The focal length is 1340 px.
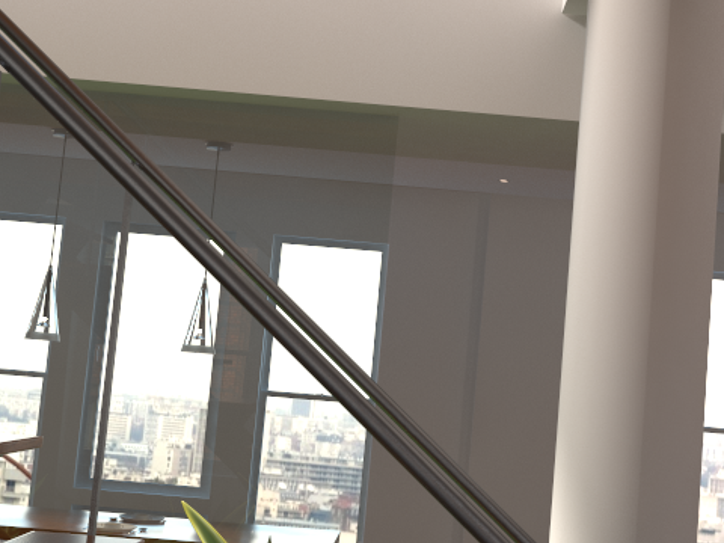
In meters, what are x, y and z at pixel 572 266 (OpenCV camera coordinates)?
(0.48, -0.01, 3.03)

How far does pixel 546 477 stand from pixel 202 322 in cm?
475

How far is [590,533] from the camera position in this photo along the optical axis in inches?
114

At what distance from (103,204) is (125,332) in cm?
38

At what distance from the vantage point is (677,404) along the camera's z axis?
114 inches

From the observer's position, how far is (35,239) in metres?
3.95

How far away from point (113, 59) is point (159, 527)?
4.37ft

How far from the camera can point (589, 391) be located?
115 inches

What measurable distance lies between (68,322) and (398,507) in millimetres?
4783

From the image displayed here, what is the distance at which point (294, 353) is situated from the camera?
1.64 m

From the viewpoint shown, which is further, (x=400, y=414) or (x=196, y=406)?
(x=196, y=406)

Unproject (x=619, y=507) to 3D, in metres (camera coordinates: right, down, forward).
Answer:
(0.55, 0.51, 2.86)

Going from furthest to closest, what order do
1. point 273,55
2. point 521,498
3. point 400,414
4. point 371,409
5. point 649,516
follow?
1. point 521,498
2. point 273,55
3. point 649,516
4. point 400,414
5. point 371,409

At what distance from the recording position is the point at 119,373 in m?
3.91

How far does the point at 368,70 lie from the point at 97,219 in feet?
2.97

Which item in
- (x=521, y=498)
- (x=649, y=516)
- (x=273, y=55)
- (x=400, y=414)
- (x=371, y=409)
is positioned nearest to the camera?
(x=371, y=409)

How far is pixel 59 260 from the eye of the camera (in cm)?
394

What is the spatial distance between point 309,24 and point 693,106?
1291 millimetres

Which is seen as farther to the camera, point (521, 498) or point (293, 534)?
point (521, 498)

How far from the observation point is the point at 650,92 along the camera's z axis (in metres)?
2.93

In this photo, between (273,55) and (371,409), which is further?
(273,55)

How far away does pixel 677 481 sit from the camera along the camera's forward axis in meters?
2.88

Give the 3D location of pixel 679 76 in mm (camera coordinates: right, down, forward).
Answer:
(707, -435, 2930)
